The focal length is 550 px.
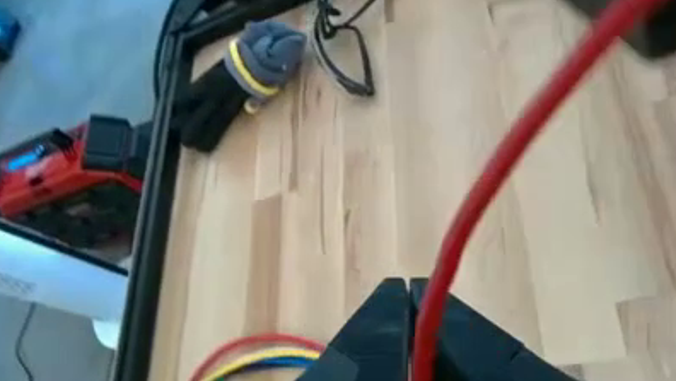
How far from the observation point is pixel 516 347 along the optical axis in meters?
0.074

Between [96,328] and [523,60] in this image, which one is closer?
[523,60]

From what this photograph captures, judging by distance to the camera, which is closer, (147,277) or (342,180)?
(342,180)

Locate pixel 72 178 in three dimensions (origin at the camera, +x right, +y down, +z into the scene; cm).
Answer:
(-72.6, -3.1, 154.7)

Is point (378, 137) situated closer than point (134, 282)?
Yes

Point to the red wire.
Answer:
(531, 115)

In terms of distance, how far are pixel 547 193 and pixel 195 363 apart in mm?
298

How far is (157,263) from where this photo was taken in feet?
1.669

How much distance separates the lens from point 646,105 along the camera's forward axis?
34.9 centimetres

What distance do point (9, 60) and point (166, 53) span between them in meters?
3.074

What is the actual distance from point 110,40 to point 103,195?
4.387ft

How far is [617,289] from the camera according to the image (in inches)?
12.18

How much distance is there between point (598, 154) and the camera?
35.0 centimetres

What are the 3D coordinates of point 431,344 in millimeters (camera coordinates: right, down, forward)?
(14, 22, 79)

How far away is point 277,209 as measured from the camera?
471mm

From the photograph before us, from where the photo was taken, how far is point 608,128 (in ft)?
1.164

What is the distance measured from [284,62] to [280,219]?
0.144 meters

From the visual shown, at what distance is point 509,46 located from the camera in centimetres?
42.3
